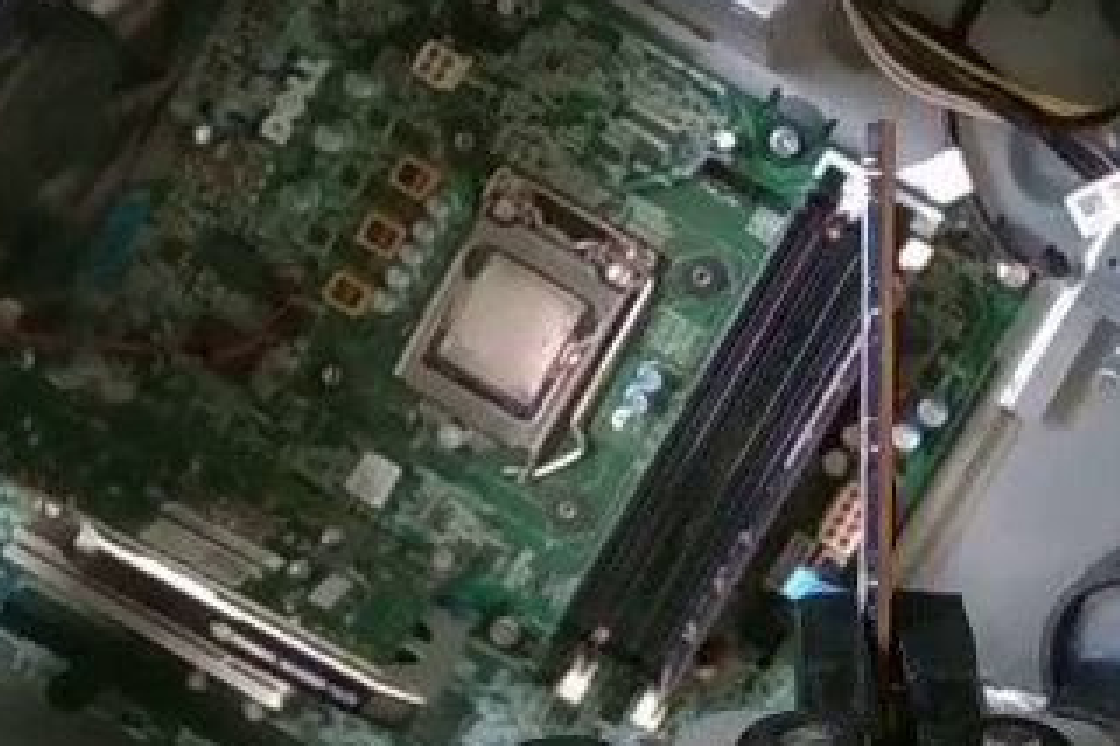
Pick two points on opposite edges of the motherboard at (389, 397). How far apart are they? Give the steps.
Physical size ~ 24.2 cm
Opposite edges: (179, 743), (627, 7)
Apparent size = sqrt((627 - 179)**2 + (743 - 7)**2) = 862 px
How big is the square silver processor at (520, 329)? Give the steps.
Physical size ~ 6.6 cm
Opposite edges: (470, 424), (584, 211)
Apparent size = sqrt((584 - 470)**2 + (424 - 211)**2) = 242 px
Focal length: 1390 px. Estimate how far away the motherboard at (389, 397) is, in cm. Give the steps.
Distance from the camera = focal length * physical size / apparent size = 1390 * 24.2 / 862 = 39.0 cm
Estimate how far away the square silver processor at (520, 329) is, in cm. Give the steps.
Distance from the camera = focal length * physical size / apparent size = 1390 * 6.6 / 242 = 37.9 cm
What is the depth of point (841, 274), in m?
0.375
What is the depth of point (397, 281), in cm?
37.4
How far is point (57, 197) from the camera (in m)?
0.307
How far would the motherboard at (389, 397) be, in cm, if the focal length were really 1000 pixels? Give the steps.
Distance from the camera = focal length * physical size / apparent size = 1000 * 24.2 / 862 = 28.1 cm
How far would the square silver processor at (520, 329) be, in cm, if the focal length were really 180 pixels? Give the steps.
Distance from the camera = focal length * physical size / apparent size = 180 * 6.6 / 242 = 4.9 cm
